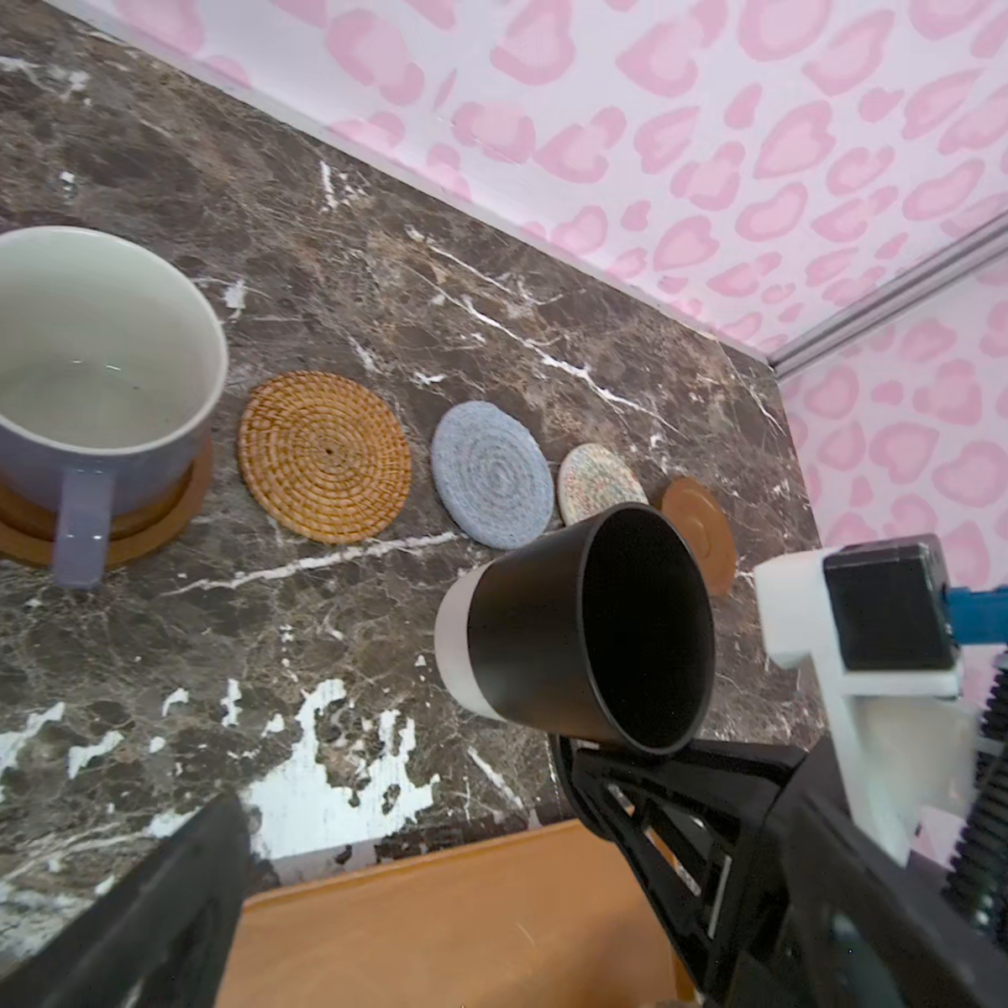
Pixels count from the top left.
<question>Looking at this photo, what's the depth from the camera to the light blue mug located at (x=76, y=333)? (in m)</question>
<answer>about 0.250 metres</answer>
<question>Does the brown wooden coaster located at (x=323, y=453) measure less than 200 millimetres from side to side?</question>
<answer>yep</answer>
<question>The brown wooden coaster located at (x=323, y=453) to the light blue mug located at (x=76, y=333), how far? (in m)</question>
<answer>about 0.129 metres</answer>
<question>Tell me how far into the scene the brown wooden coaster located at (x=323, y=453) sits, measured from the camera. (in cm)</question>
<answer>about 34.4 centimetres</answer>
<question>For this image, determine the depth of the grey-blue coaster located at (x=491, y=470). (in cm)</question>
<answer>about 41.7 centimetres</answer>
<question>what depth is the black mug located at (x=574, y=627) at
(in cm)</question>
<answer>about 19.3 centimetres</answer>
